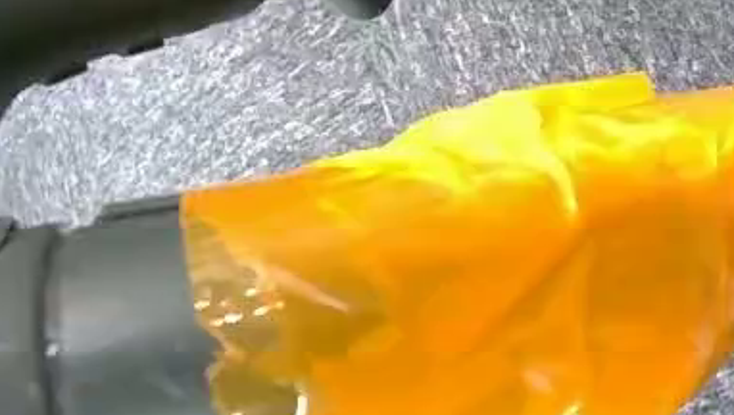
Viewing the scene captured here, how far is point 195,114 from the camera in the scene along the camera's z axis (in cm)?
102.9

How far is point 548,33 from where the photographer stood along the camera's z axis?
0.72 m

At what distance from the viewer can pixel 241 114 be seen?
38.36 inches

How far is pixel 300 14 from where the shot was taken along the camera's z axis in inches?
36.17

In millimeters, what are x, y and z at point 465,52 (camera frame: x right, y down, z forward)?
(95, -147, 774)

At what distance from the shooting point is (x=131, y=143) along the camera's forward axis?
1.11 m

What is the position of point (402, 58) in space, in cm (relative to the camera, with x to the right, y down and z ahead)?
(3.8, -14.9, 82.4)

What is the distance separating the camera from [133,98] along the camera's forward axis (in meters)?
1.11

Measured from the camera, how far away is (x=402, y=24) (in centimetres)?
82.5

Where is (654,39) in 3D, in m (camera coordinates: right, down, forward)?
(0.238, -0.139, 0.650)

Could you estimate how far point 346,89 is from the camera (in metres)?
0.87

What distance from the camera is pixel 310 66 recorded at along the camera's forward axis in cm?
90.7
